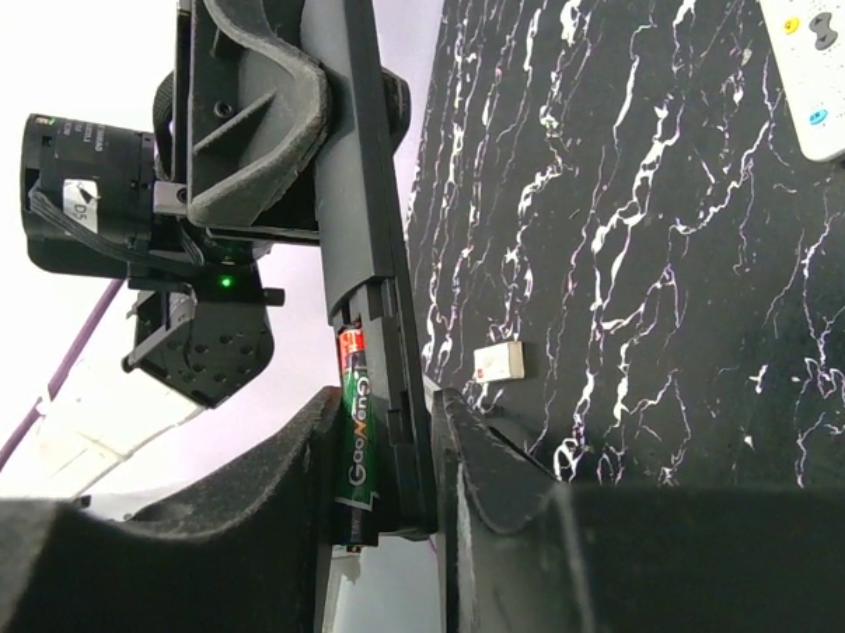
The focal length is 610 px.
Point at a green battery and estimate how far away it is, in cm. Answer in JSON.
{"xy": [353, 531], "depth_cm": 12.5}
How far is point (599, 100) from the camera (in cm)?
45.5
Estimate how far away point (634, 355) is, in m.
0.409
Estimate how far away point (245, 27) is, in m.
0.191
